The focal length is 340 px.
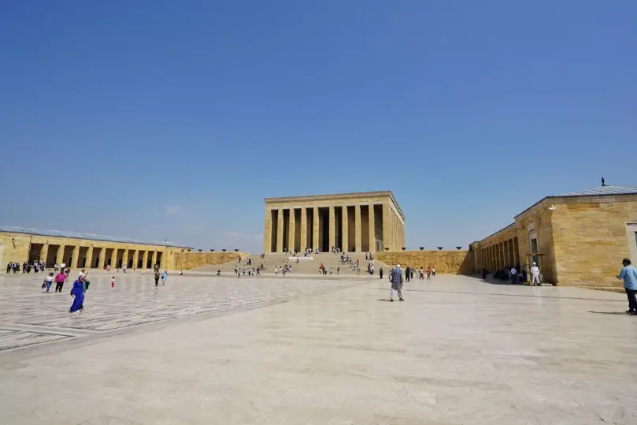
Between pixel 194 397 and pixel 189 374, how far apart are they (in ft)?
2.53

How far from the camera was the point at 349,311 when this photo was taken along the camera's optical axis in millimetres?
9528

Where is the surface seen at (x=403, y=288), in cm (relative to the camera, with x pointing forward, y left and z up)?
(2000, -506, -450)

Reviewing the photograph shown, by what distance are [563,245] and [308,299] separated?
15.2 m

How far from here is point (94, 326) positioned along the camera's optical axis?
7.38 meters

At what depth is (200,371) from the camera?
164 inches

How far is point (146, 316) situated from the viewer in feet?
28.8

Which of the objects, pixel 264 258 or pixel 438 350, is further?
pixel 264 258

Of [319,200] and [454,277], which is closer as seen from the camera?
[454,277]

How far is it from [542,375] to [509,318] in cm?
482

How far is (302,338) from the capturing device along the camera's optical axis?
19.8 feet

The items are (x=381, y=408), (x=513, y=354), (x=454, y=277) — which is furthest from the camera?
(x=454, y=277)

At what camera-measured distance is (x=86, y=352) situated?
5.21 meters

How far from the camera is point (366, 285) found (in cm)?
2290

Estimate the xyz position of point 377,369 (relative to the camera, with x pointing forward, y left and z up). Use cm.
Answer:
(421, -74, -195)

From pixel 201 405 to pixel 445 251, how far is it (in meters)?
44.8

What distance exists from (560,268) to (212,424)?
70.0ft

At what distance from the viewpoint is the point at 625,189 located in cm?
1962

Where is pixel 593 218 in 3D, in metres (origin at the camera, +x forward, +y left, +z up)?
(18.48, -15.35, -0.33)

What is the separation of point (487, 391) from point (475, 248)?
4473 cm

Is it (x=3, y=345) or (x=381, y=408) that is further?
(x=3, y=345)

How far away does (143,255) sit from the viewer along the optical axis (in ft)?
206

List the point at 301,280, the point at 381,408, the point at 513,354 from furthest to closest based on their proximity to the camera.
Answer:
the point at 301,280
the point at 513,354
the point at 381,408
